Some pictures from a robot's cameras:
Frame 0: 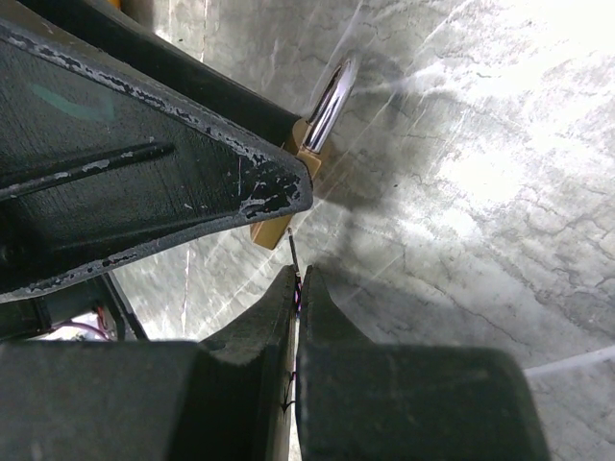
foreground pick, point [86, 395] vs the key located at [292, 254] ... point [86, 395]
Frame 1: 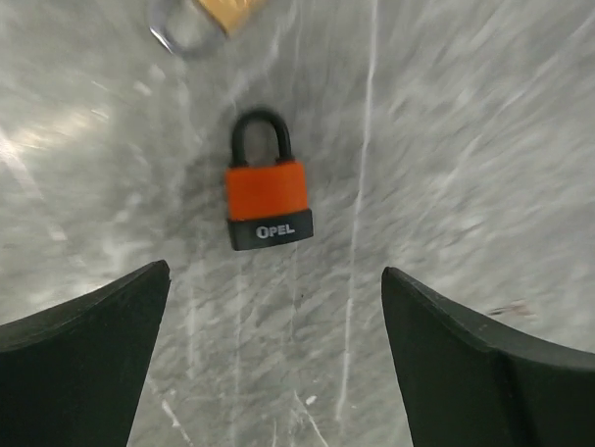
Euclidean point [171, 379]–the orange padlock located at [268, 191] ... 133 mm
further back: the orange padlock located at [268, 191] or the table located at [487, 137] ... the table
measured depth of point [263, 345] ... 249 mm
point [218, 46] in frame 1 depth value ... 194 mm
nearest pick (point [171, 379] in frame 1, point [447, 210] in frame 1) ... point [171, 379] in frame 1
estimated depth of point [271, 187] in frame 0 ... 95 mm
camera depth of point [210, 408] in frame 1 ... 248 mm
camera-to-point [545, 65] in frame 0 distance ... 77 mm
